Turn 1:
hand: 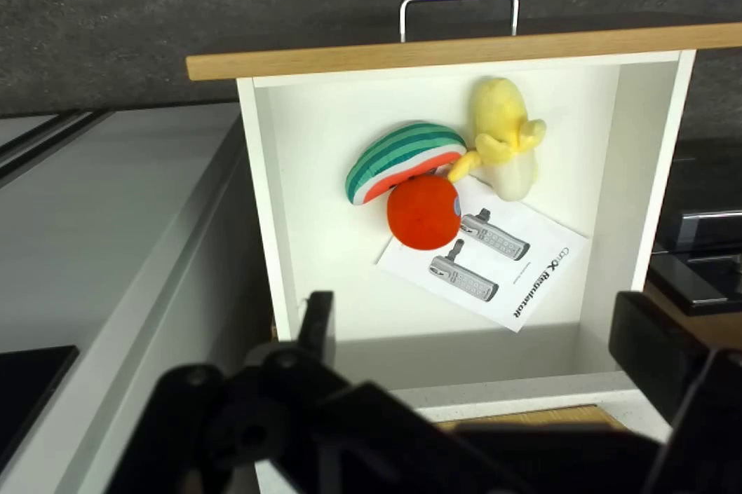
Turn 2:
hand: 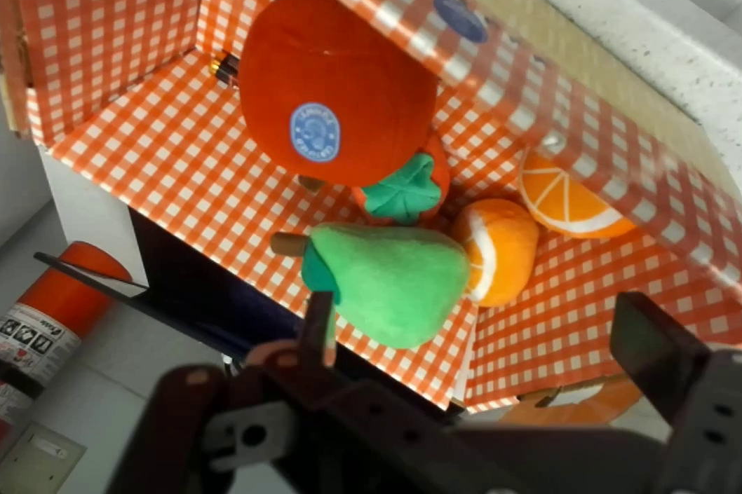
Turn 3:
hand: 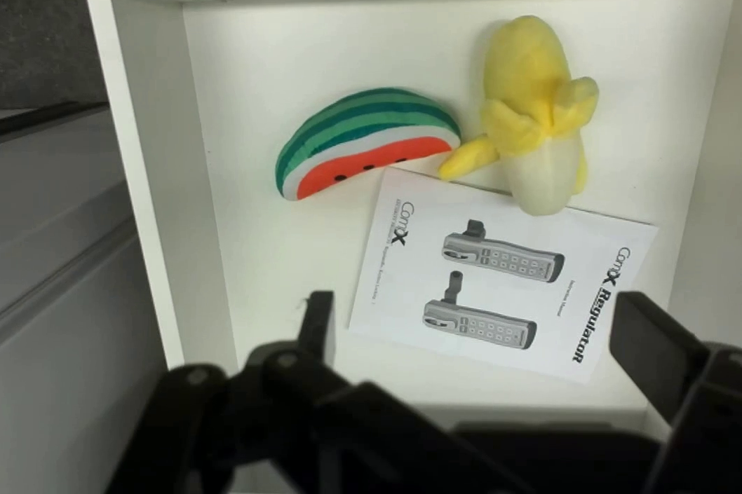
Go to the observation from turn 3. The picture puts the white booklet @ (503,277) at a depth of 16.4 inches.
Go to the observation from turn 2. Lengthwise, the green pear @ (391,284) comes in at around 3.4 inches.
